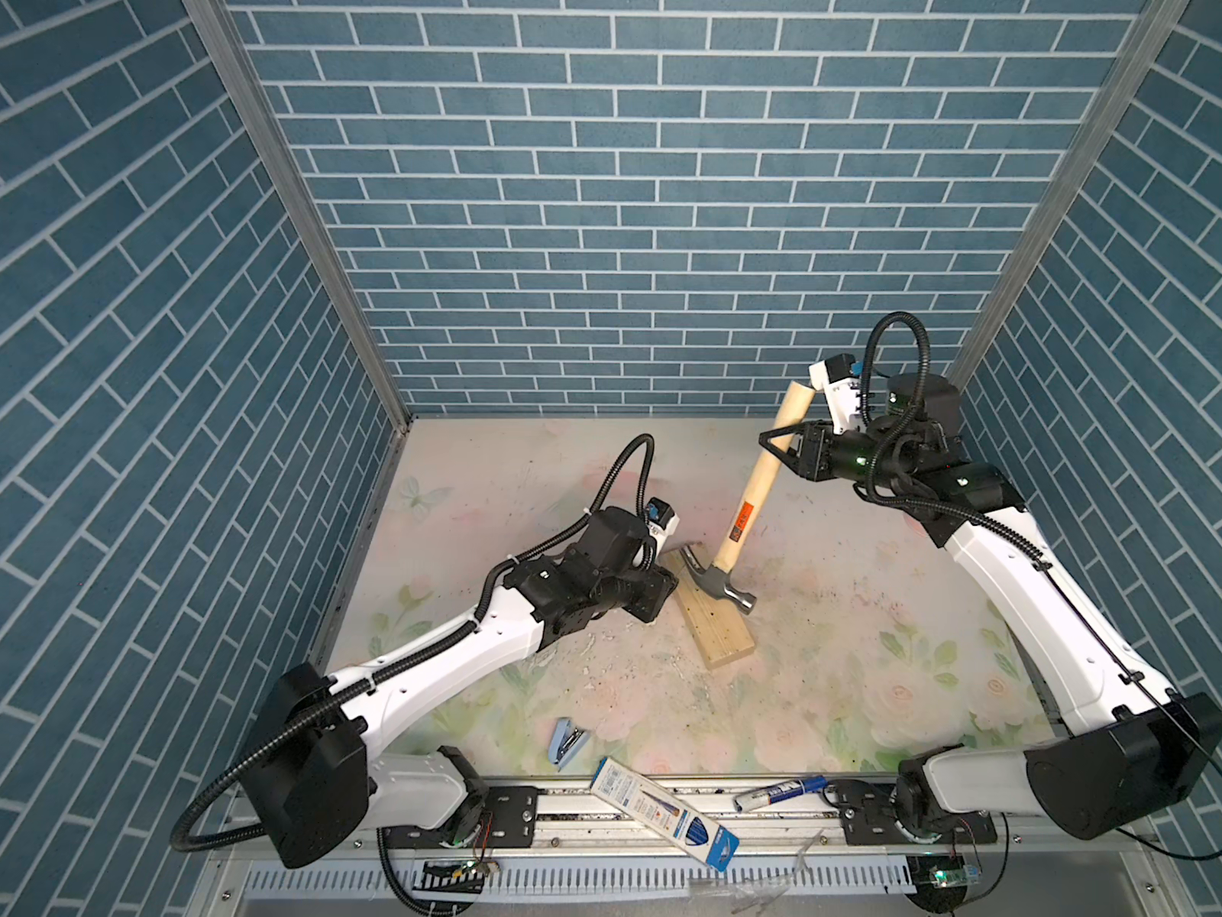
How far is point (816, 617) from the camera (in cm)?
94.6
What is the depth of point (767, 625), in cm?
93.3
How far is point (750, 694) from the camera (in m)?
0.861
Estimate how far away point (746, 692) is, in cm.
86.1
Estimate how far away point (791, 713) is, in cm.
84.7
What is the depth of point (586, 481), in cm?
111.5
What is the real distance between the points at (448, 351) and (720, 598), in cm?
74.1
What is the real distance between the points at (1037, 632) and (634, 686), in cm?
56.7
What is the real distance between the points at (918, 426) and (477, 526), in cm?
79.6
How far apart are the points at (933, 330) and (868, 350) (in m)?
0.611
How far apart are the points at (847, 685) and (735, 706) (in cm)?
18.0
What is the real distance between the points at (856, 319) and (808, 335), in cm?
9.2
